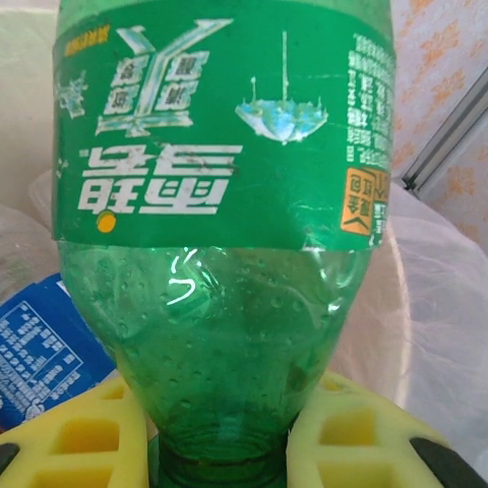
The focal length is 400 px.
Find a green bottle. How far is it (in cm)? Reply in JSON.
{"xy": [224, 144], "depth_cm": 5.0}
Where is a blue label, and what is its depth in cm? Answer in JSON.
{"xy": [35, 356], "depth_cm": 12.9}
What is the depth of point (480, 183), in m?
0.61
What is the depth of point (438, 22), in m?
0.44
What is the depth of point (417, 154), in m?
0.66
